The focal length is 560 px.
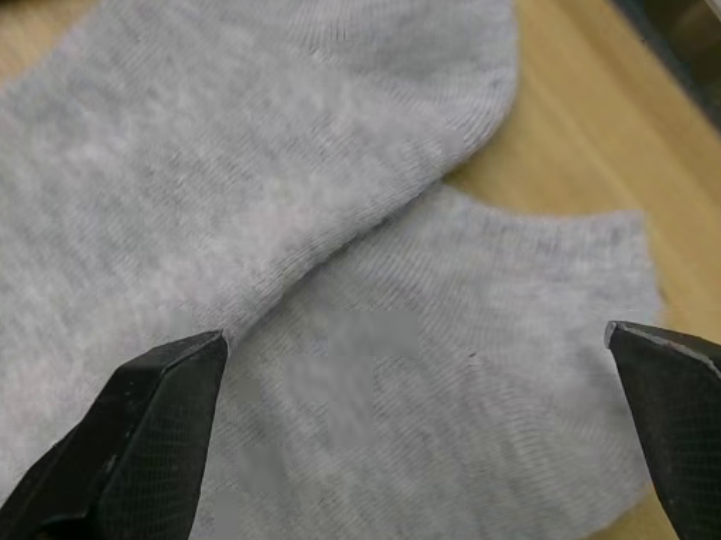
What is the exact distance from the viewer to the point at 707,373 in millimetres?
71

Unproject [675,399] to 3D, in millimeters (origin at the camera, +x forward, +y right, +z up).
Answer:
(81, 47, -19)

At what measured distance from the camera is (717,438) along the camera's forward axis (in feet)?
0.23

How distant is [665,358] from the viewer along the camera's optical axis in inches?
3.29

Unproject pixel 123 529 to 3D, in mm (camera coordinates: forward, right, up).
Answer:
(62, -27, -30)

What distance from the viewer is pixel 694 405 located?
0.07 metres

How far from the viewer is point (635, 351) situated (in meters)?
0.09

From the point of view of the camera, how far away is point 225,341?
0.10m

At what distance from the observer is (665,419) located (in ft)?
0.28

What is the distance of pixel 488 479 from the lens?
11.6cm

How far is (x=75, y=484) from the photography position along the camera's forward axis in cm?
5.9
